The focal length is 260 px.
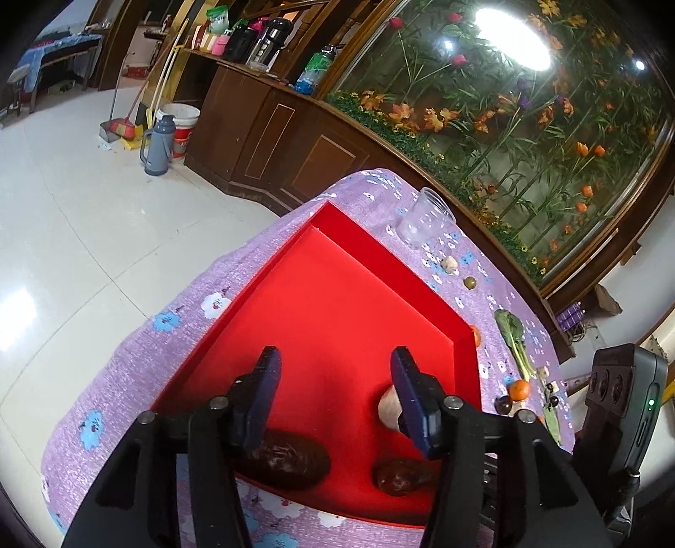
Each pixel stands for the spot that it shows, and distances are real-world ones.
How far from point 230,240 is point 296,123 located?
73.7cm

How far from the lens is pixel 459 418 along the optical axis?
6.7cm

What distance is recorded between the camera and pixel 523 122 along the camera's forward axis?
88.6cm

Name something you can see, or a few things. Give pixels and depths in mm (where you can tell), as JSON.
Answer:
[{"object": "pale chunk", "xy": [388, 408], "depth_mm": 159}, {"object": "clear plastic cup", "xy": [426, 217]}, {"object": "red tray", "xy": [253, 291]}]

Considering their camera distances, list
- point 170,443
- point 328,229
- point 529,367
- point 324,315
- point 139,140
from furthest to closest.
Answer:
point 139,140
point 529,367
point 328,229
point 324,315
point 170,443

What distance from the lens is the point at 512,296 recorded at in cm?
65.2

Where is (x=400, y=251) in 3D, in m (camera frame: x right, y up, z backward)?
(0.098, 0.050, -0.387)

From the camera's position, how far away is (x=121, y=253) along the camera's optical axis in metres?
0.834

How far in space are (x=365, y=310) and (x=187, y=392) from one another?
16.8 cm

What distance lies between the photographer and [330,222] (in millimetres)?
260

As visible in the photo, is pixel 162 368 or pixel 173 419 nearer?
pixel 173 419

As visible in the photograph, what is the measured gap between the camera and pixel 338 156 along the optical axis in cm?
127.6

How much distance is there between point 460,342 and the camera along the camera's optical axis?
0.295 metres

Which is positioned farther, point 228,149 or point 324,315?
point 228,149

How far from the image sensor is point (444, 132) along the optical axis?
109.4 cm

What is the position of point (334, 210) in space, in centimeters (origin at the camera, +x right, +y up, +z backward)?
(-0.2, 7.3, -25.2)

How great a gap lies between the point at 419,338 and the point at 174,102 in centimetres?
206.7

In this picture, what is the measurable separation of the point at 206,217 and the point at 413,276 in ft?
4.234
